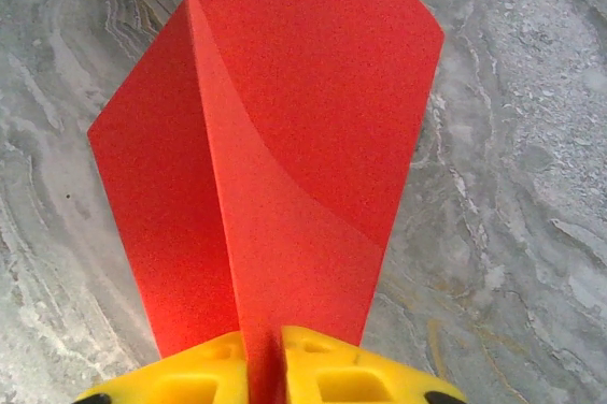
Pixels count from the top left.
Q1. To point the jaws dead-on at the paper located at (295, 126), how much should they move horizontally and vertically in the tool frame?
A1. right: 0.009 metres and up: 0.035 metres

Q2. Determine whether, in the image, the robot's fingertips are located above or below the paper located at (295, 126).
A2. below

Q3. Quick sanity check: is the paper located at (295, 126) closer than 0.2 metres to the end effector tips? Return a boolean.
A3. true

